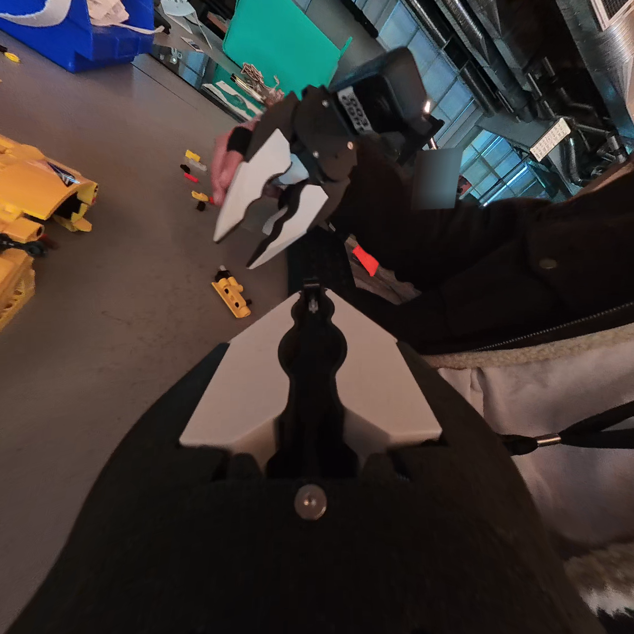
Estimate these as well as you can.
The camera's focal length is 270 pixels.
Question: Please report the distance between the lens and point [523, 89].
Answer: Approx. 178.3 inches.

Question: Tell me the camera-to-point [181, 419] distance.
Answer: Approx. 2.7 inches.

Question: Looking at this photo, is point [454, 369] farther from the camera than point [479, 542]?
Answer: Yes.

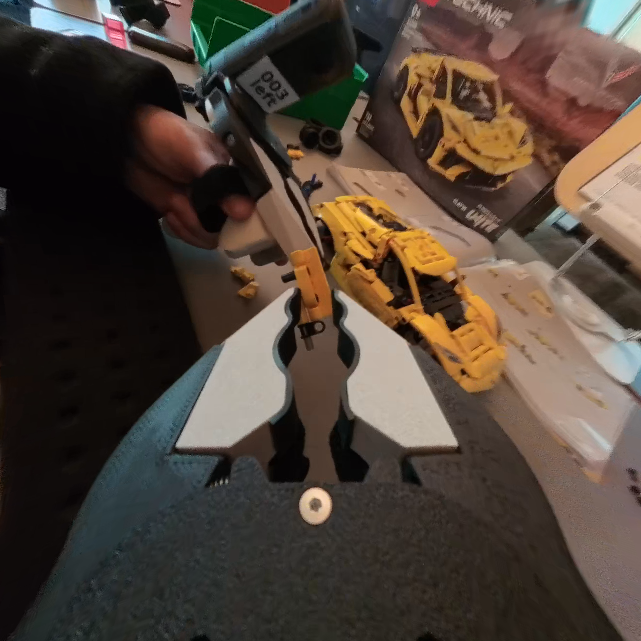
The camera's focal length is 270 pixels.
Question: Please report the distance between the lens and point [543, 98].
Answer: Approx. 15.3 inches.

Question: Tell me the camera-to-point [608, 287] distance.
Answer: Approx. 100.4 inches.

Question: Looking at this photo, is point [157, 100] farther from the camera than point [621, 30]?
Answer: No.

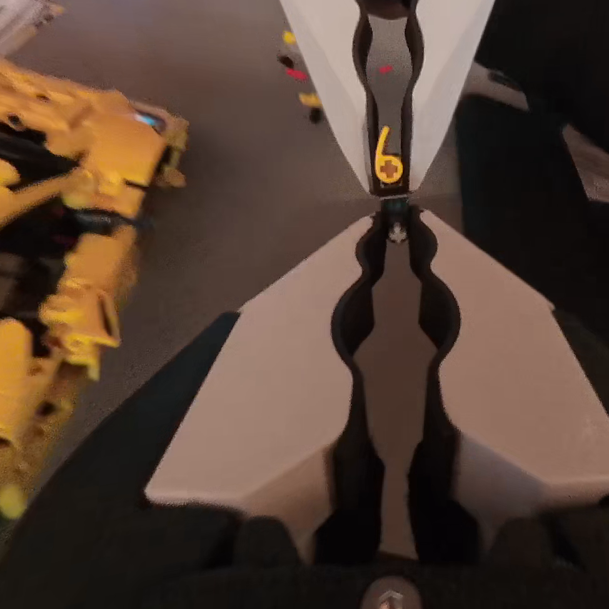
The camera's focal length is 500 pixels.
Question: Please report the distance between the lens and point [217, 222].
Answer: Approx. 10.8 inches.

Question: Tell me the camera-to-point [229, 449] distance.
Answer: Approx. 3.0 inches.

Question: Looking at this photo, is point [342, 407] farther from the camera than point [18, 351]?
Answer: No.

